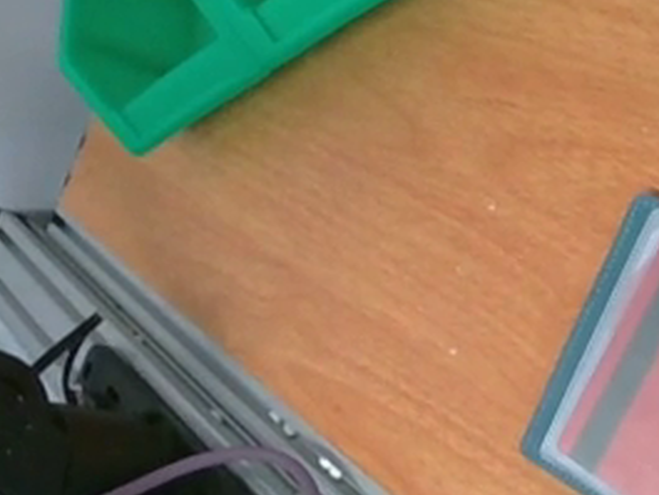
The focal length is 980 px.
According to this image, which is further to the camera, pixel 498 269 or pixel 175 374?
pixel 175 374

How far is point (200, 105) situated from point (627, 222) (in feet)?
0.848

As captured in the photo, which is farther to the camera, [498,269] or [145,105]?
[145,105]

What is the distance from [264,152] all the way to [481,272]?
0.173 meters

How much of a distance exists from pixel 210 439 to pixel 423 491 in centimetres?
14.5

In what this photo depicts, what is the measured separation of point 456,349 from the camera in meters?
0.393

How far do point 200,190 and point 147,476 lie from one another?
0.550 feet

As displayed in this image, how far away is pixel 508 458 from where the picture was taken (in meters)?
0.361

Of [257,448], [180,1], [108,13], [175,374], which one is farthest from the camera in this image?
[180,1]

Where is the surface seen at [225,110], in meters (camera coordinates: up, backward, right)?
(0.077, -0.562, -0.059)

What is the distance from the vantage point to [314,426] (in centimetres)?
44.5

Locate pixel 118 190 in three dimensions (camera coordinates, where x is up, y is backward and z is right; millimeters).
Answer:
(36, -632, -134)

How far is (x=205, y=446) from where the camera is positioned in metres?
0.493

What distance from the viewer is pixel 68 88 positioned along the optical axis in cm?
74.8

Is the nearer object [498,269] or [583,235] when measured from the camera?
[583,235]

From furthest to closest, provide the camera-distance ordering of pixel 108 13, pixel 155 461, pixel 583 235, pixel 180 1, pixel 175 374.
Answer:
pixel 180 1 → pixel 108 13 → pixel 175 374 → pixel 155 461 → pixel 583 235

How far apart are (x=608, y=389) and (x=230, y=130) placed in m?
0.298

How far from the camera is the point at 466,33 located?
432mm

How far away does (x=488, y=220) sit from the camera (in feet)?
1.301

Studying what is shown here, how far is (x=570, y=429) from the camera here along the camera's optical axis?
327 mm

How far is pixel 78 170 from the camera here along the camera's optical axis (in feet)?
2.228

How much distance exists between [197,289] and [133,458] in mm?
103

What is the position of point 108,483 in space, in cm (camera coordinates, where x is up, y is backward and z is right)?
(-11.4, -47.0, -10.6)
